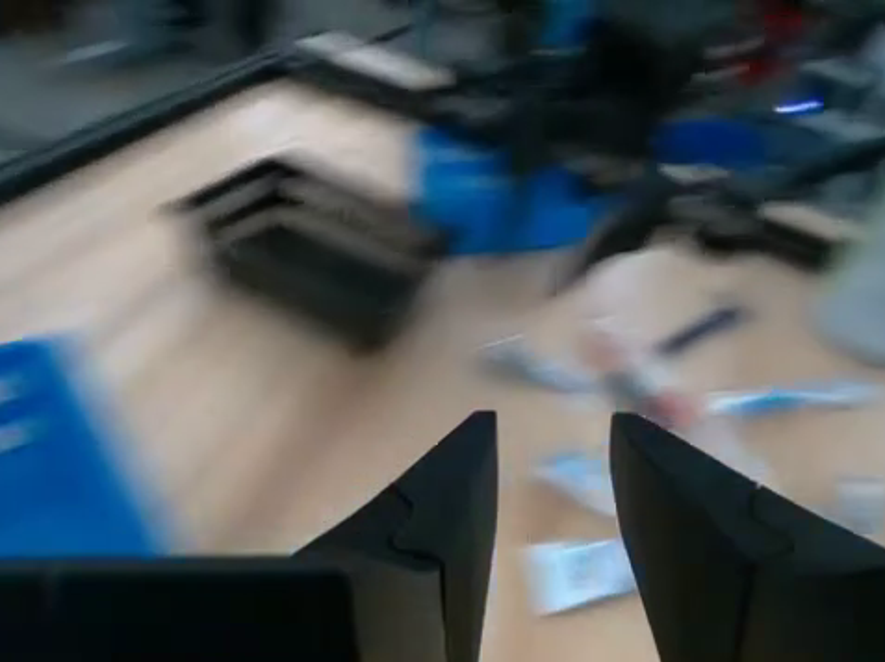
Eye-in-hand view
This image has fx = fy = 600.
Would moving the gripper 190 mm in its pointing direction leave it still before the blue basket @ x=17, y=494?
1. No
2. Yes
1. No
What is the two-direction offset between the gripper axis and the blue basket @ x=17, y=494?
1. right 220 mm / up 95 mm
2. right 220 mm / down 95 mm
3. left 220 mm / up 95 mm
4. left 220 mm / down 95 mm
4. left 220 mm / down 95 mm
